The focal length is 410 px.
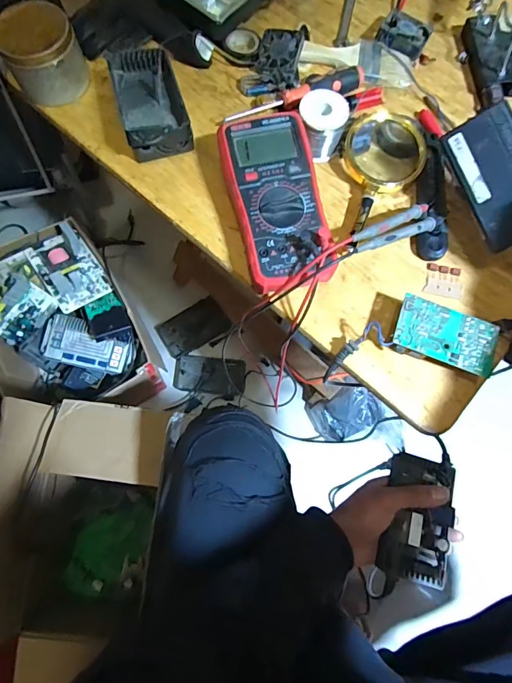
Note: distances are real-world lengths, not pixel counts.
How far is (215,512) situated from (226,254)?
0.900ft

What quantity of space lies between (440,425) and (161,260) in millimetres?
798

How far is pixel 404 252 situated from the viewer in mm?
447

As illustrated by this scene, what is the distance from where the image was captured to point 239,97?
0.500m

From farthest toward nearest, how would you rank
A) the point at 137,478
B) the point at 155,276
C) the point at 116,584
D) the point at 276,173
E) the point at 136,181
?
the point at 155,276
the point at 116,584
the point at 137,478
the point at 136,181
the point at 276,173

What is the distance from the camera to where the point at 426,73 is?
0.522 m

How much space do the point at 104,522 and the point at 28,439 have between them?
22.2cm

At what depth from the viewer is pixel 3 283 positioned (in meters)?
0.800

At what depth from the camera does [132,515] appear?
0.703 meters

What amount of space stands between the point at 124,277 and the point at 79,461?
54.8 centimetres

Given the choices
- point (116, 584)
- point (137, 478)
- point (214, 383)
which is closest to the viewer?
point (137, 478)

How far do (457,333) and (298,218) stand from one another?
0.620 ft

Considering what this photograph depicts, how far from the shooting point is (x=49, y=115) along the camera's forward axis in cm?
48.7

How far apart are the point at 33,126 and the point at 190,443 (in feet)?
2.130

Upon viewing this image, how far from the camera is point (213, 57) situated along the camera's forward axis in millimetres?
511

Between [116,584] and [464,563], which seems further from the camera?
[464,563]

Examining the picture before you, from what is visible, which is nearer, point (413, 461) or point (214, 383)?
point (413, 461)

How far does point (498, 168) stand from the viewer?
0.384 metres

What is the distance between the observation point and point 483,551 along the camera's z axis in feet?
3.478

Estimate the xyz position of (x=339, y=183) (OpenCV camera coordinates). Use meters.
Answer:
(0.096, -0.180, 0.469)

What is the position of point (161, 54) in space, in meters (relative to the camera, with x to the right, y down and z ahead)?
(-0.110, -0.333, 0.477)

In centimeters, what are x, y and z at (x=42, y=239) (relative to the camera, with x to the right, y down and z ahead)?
(-43.1, -20.5, 82.9)

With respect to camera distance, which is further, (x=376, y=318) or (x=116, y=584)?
(x=116, y=584)
